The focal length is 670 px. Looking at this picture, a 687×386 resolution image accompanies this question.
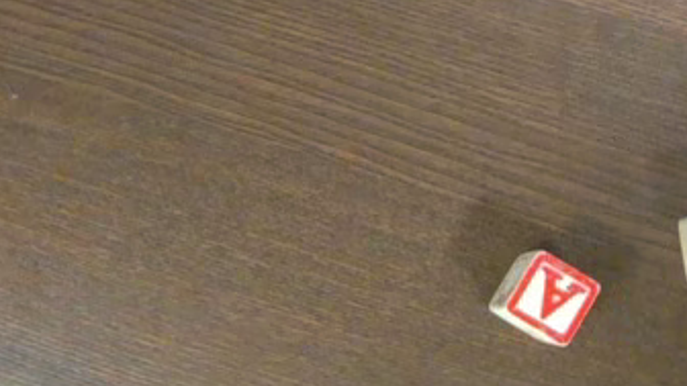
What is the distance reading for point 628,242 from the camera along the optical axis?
1.013ft

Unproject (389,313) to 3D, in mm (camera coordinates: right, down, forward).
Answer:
(21, 56, 303)

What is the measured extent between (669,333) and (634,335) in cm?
1.6

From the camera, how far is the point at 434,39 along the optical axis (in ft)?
1.063

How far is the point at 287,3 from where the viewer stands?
1.071 feet

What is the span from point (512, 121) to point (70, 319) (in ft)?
0.743

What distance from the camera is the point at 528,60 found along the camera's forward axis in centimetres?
32.2

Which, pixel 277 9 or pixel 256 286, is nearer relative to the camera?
pixel 256 286

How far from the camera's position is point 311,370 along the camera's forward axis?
29.8cm

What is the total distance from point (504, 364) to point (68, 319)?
0.203 m

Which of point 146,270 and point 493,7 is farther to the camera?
point 493,7

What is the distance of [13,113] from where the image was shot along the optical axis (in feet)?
1.040

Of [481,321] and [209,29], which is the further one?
[209,29]

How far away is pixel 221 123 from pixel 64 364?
13.6 cm

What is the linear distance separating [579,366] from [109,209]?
22.9 centimetres

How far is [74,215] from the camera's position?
309 mm

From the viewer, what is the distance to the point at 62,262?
0.305m

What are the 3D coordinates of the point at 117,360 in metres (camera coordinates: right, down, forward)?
(-0.106, 0.078, 0.298)

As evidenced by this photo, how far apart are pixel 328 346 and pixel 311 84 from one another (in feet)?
0.403

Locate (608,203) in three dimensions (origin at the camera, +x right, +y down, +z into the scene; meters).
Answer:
(0.121, 0.005, 0.312)

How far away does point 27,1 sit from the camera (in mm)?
326
